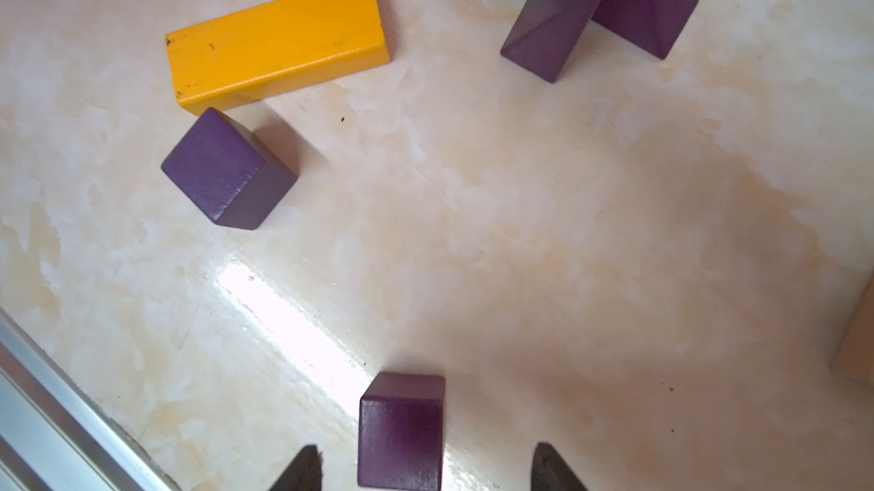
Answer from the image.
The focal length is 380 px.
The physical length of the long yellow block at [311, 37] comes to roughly 9 cm.
